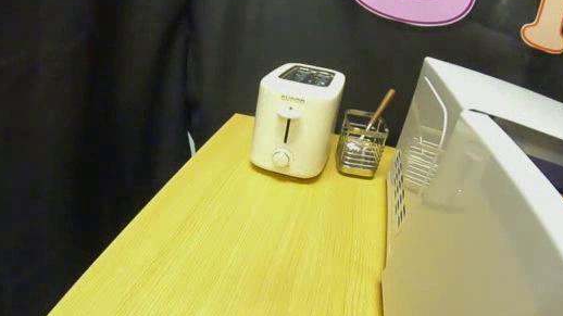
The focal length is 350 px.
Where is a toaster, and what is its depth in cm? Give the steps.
Pixel: (296, 118)
Endpoints: (255, 111), (333, 128)
Size in the image = sqrt((333 - 255)^2 + (128 - 111)^2) = 80 px
Actual size ≈ 12.0 cm
Distance = focal length * actual size / size in the image = 350 * 12.0 / 80 = 52.5 cm
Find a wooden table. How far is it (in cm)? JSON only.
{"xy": [251, 258], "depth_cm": 39.3}
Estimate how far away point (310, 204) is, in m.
0.501
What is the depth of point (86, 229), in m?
0.543
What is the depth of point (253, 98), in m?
0.751
